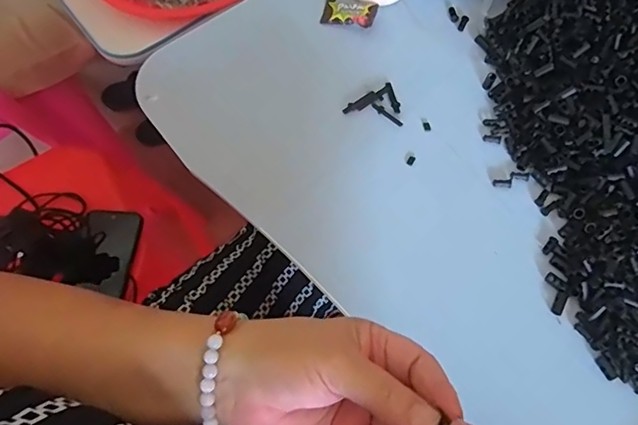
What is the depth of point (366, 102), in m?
0.45
